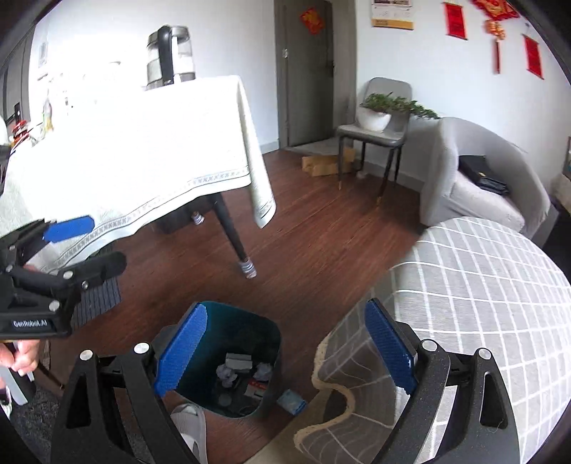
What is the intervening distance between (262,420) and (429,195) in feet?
3.775

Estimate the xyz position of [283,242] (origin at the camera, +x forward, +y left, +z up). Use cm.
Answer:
(104.6, 0.7, -0.9)

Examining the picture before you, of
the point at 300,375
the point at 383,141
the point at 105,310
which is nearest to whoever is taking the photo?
the point at 300,375

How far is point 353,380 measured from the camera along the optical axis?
202 mm

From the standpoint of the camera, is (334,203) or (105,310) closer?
(105,310)

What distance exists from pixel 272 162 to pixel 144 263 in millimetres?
1422

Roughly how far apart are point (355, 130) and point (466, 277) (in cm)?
124.0

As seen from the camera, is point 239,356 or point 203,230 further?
point 203,230

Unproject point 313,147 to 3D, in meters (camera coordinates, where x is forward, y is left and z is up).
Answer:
(2.256, -0.317, 1.024)

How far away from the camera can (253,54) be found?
146.7cm

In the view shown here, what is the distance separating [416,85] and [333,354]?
1.683 m

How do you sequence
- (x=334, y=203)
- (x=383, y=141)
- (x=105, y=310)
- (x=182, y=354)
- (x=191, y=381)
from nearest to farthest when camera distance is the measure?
1. (x=182, y=354)
2. (x=191, y=381)
3. (x=105, y=310)
4. (x=383, y=141)
5. (x=334, y=203)

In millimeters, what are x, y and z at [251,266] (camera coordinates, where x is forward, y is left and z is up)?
(859, 132, -101)

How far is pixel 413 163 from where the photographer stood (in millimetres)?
1367

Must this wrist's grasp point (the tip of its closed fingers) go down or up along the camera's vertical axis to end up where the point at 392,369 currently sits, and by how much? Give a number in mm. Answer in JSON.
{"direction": "down", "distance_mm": 19}

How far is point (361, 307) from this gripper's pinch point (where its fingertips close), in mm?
151

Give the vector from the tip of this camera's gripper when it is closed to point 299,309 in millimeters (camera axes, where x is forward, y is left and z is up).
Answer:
(631, -53, -209)

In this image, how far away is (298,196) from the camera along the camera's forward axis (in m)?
1.400

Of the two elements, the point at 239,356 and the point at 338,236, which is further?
the point at 338,236

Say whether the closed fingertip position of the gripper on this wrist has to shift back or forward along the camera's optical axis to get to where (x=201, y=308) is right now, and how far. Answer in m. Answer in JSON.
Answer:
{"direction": "back", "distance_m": 0.021}

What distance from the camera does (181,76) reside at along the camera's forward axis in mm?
418

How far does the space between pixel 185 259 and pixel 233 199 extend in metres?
0.575

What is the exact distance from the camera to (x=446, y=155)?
2.272 ft

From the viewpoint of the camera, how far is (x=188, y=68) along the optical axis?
425 millimetres

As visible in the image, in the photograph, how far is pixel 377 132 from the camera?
117.0 centimetres

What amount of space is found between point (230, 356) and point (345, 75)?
115.10 inches

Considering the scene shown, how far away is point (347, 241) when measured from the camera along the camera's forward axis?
3.410 ft
